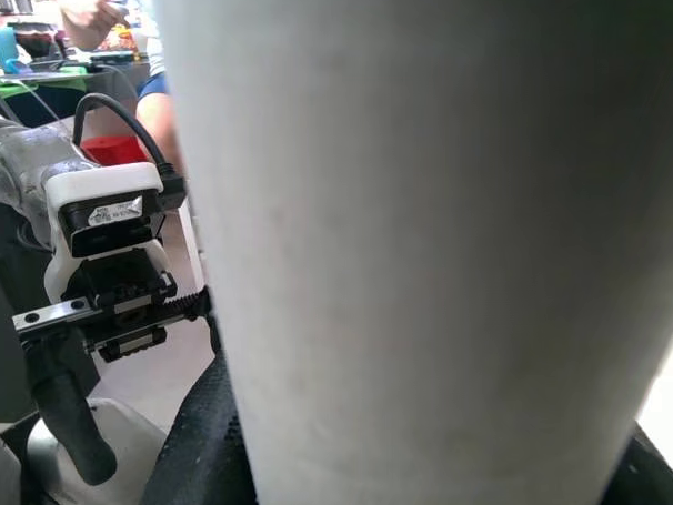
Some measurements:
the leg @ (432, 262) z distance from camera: 0.045 m
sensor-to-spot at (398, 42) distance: 0.039 m
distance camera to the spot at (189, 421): 0.066 m
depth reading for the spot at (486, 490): 0.057 m
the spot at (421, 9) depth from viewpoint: 0.038 m
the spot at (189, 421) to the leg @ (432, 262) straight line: 0.044 m
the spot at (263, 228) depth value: 0.049 m
